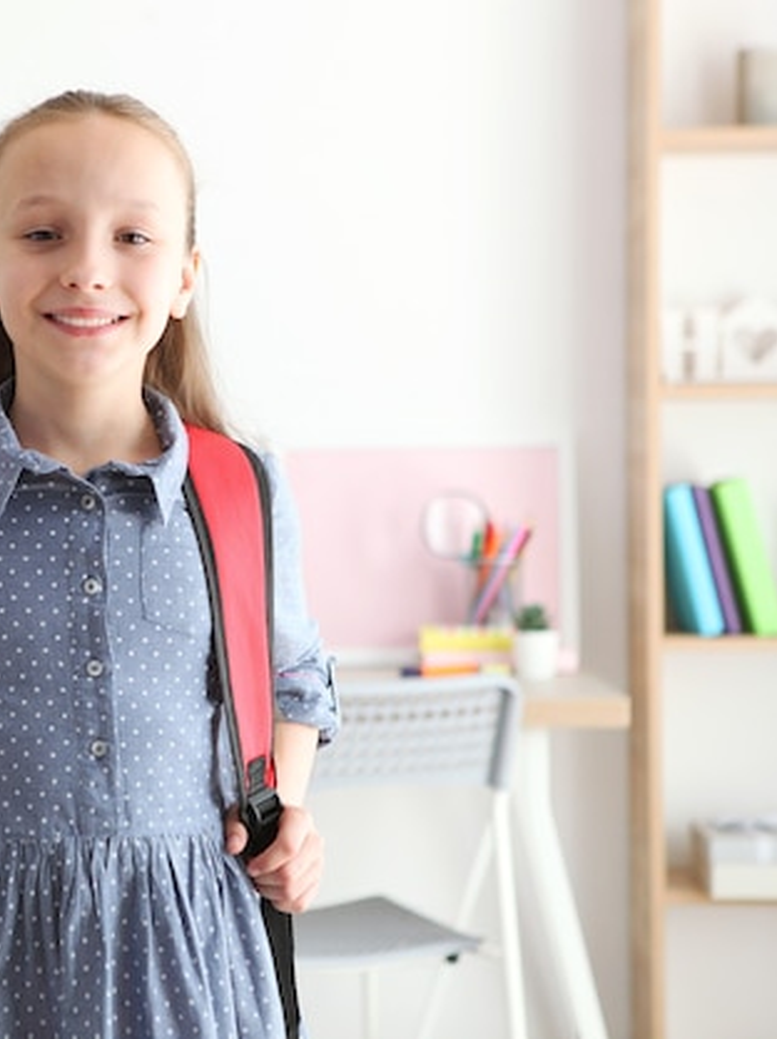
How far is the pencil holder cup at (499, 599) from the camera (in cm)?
321.1
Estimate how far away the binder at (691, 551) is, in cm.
311.3
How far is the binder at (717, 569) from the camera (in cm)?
312.3
